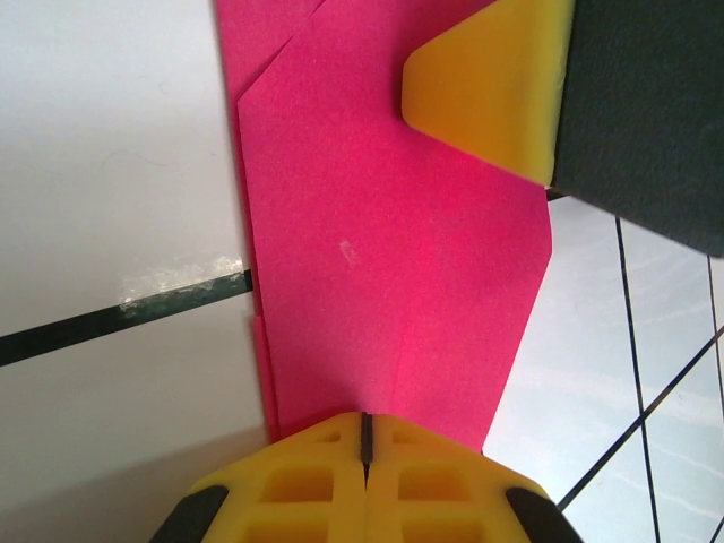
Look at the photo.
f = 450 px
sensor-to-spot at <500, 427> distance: 5.0in
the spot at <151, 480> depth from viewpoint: 2.9in
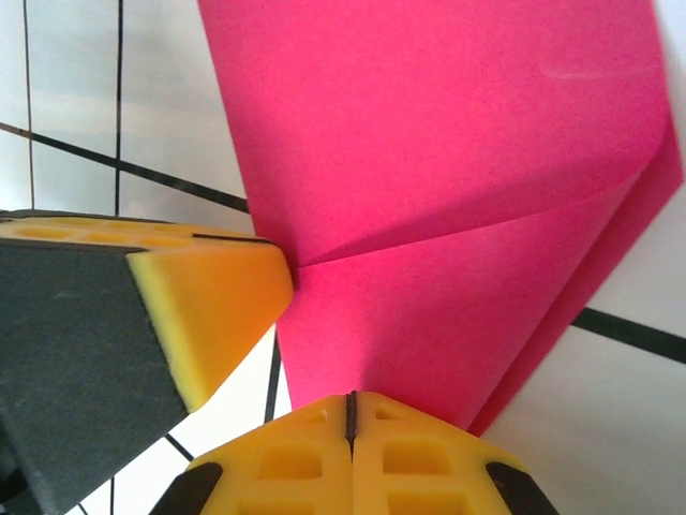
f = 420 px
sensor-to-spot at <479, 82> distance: 3.0in
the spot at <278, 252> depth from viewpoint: 4.2in
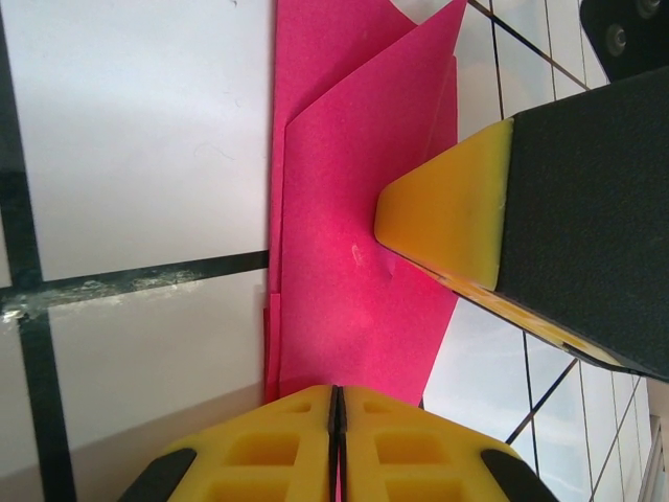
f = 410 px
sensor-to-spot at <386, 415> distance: 2.9in
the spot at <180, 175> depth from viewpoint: 3.1in
